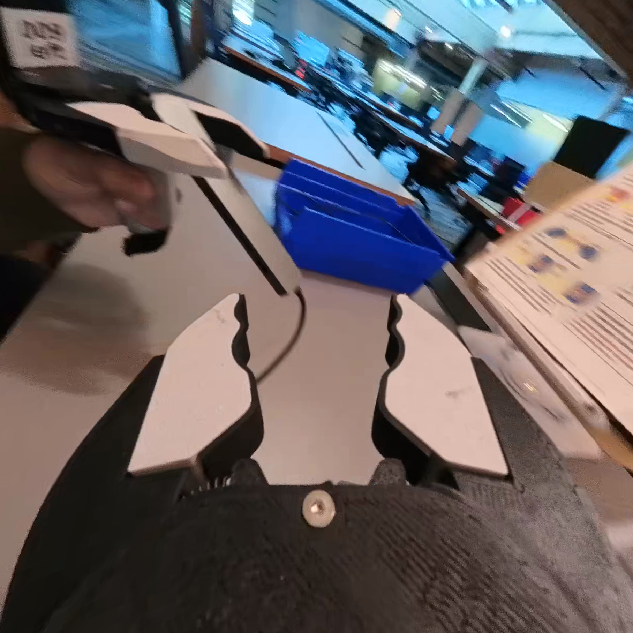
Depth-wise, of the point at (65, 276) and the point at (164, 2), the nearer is the point at (65, 276).
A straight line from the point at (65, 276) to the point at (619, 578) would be 63.7 centimeters long.
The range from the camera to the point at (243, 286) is 37.9 centimeters.
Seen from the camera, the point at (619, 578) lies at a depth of 28.6 centimeters.
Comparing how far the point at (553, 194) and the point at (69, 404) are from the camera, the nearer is the point at (69, 404).
